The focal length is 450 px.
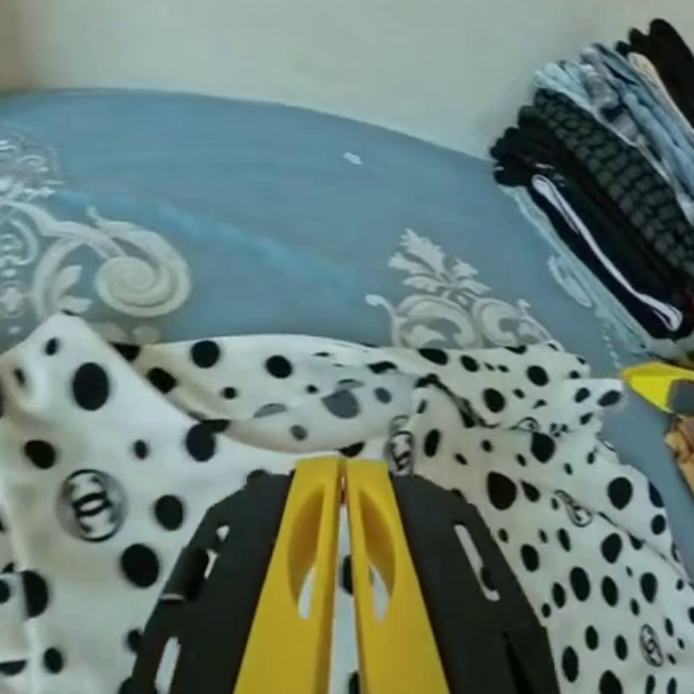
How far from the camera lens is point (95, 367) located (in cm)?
24.9

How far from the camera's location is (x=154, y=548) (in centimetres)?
21.3

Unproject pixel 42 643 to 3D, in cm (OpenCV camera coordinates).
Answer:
(-15.1, 13.1, 15.3)

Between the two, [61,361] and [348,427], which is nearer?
[61,361]

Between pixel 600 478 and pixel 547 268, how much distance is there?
42.4 cm

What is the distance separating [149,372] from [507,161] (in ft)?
2.872

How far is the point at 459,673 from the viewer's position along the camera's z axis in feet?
0.190

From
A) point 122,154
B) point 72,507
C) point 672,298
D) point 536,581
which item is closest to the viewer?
point 72,507

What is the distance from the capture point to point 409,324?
1.480 feet

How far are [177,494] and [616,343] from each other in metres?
0.722

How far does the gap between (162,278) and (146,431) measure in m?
0.154

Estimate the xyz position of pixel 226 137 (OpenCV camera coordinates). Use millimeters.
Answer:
(-146, -270, 544)

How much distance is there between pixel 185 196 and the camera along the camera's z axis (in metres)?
0.435

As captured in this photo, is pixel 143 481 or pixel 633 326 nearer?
pixel 143 481

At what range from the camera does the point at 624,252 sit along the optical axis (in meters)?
0.725

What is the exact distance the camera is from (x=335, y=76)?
698 millimetres

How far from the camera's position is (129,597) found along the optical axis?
0.635 ft

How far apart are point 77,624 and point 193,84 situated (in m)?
0.683

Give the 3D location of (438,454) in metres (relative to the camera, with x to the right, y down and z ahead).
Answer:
(0.072, 0.082, 0.343)

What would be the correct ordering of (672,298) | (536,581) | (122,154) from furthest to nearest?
(672,298), (122,154), (536,581)

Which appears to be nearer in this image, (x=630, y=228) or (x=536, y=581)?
(x=536, y=581)

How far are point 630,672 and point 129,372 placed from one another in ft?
1.569

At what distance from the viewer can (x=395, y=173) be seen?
0.677 metres
